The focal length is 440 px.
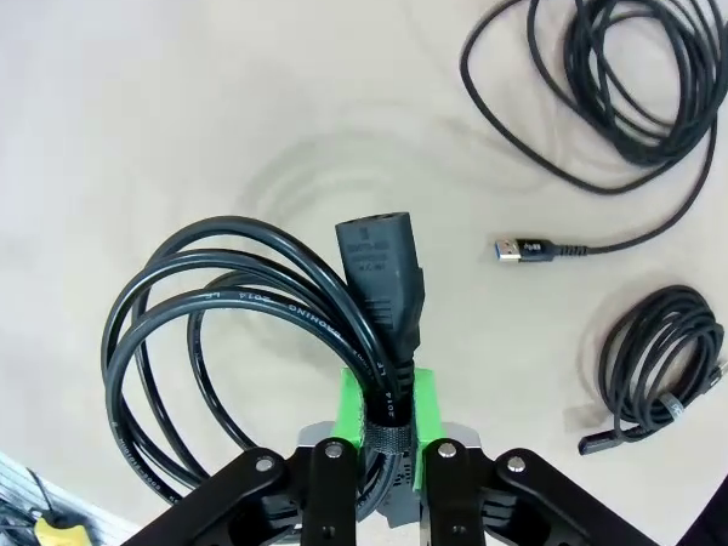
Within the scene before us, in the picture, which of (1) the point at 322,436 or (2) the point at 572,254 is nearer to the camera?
(1) the point at 322,436

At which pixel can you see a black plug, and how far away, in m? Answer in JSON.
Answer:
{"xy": [376, 272], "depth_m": 0.126}

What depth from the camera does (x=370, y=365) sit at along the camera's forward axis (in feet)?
0.429

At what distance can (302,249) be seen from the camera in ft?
0.421

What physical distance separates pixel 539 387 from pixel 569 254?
0.090 m

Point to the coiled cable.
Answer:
[217, 311]

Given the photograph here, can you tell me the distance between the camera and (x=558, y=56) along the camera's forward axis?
21.5cm

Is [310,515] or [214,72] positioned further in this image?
[214,72]

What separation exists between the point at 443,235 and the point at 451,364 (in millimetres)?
79

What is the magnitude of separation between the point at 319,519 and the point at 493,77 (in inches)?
8.88

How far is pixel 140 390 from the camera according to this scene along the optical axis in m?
0.264

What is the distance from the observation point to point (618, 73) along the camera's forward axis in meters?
0.216

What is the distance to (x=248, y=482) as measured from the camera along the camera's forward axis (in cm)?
8.9

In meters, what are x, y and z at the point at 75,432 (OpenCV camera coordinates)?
(-0.226, 0.123, 0.275)

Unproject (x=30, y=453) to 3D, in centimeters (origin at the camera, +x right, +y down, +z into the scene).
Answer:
(-29.6, 15.6, 28.4)

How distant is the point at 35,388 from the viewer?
0.267 metres

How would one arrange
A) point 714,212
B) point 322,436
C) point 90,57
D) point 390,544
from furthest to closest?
point 390,544
point 714,212
point 90,57
point 322,436

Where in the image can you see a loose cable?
(604,67)

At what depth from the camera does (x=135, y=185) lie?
233mm

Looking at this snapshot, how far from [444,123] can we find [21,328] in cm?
32.4
